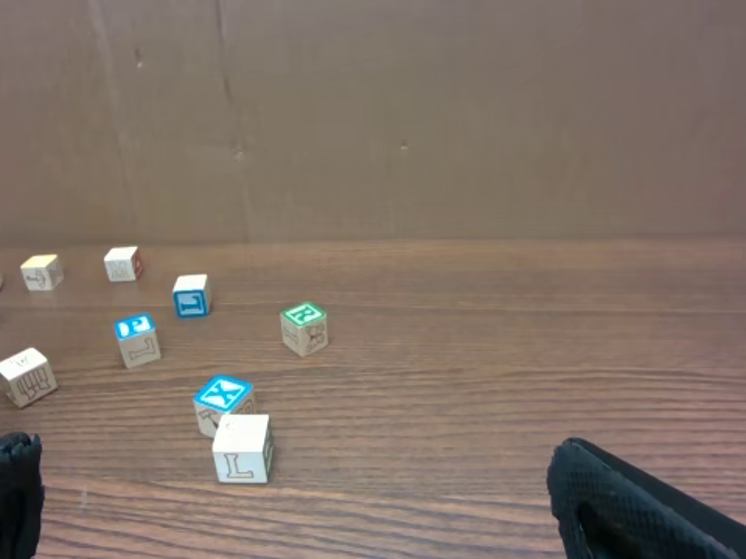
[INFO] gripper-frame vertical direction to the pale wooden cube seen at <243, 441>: Down.
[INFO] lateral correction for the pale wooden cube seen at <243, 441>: Left.
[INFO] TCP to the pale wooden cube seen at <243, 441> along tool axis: 16.0 centimeters.
